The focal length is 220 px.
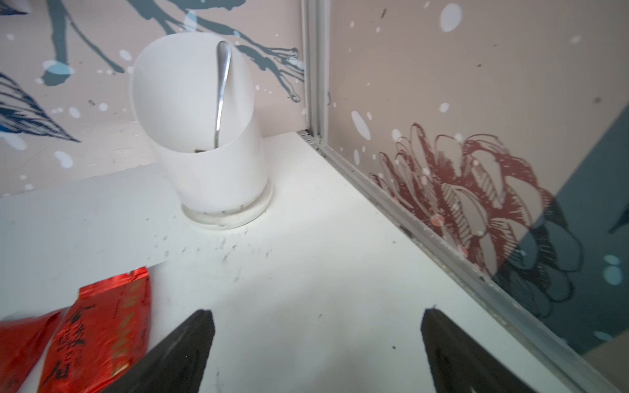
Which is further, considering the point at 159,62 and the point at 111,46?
the point at 111,46

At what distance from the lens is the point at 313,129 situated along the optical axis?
21.68 inches

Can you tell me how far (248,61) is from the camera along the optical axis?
457 millimetres

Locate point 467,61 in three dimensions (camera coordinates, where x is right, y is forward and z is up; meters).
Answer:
(0.169, 0.243, 0.137)

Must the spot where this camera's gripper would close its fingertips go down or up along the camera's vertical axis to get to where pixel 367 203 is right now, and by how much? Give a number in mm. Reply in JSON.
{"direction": "up", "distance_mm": 39}

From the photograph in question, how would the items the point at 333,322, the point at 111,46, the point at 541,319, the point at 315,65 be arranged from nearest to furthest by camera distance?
the point at 333,322, the point at 541,319, the point at 111,46, the point at 315,65

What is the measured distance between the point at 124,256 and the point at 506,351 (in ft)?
1.221

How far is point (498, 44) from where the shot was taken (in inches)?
8.54

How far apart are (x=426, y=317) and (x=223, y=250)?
0.715 feet

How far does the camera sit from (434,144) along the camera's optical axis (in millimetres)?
307

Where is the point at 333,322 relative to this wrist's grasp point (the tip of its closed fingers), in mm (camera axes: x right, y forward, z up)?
(15, 98, -53)

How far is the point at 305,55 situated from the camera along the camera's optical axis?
0.475 metres

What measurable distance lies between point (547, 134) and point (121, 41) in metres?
0.583

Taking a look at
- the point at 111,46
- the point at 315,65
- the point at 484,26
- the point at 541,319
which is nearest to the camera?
the point at 484,26

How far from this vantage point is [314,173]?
36.9cm

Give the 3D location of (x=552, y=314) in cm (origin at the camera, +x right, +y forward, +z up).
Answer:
(25.8, 23.9, -12.2)

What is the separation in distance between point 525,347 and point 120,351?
1.013 ft

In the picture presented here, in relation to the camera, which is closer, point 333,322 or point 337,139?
point 333,322

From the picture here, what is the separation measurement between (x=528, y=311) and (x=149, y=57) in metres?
0.498

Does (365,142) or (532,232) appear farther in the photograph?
(365,142)

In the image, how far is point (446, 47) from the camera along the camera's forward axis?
0.848ft

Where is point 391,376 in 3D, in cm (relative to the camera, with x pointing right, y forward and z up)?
(5.7, 16.4, -12.6)

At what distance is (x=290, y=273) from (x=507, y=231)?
25.3cm

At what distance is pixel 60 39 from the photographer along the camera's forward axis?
1.068 ft

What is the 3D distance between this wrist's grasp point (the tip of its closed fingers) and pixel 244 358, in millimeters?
117

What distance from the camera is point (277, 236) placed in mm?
266

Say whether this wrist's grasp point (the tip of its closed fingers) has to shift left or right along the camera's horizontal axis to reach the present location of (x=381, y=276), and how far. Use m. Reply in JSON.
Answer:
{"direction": "right", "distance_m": 0.068}
